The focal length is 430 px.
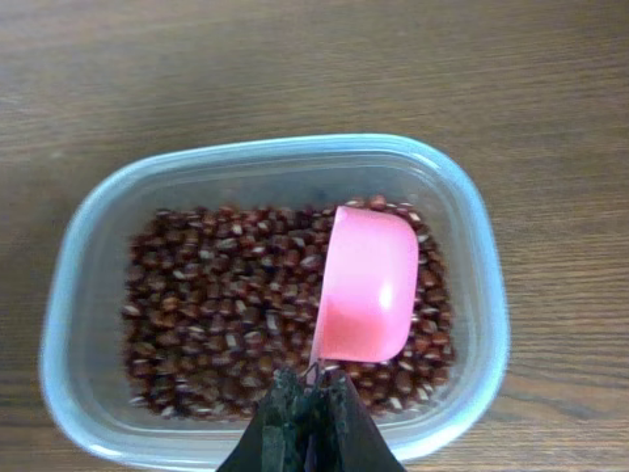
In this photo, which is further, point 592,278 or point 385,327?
point 592,278

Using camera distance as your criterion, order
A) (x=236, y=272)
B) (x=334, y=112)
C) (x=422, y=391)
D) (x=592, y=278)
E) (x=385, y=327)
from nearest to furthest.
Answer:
(x=385, y=327)
(x=422, y=391)
(x=236, y=272)
(x=592, y=278)
(x=334, y=112)

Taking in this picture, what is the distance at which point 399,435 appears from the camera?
0.420 ft

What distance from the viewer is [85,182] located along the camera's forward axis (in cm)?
27.2

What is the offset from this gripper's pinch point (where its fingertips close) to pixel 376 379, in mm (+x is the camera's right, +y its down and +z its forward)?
(22, 18, 60)

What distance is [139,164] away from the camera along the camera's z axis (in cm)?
17.6

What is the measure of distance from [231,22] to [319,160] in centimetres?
19.8

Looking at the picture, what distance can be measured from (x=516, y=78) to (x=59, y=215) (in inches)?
11.66

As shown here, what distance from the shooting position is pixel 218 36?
30.9 centimetres

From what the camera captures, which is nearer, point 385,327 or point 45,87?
point 385,327

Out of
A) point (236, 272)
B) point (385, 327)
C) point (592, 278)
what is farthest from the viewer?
point (592, 278)

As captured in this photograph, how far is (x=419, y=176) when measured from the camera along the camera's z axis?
16.7cm

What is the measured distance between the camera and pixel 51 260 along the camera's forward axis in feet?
0.829

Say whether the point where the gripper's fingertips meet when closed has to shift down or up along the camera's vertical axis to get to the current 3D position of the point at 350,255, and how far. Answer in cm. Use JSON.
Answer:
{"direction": "up", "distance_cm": 3.0}

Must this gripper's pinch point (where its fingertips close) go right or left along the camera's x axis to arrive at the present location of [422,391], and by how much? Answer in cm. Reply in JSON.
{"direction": "right", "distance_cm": 3.7}

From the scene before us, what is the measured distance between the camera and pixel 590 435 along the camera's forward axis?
0.596 ft

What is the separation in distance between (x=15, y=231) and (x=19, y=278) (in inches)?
1.31

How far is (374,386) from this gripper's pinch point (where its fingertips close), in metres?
0.066

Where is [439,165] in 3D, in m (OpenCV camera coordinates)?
(0.047, -0.026, 0.159)

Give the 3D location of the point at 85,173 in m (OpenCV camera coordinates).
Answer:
(-0.147, -0.040, 0.275)

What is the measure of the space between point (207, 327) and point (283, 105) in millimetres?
161

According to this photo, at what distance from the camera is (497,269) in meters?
0.142

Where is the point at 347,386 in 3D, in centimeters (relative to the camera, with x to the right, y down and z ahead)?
(0.7, 3.0, 8.4)

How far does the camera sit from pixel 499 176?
0.773 ft

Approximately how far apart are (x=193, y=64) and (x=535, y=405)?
0.960ft

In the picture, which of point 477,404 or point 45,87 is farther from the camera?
point 45,87

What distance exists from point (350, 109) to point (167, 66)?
0.457 ft
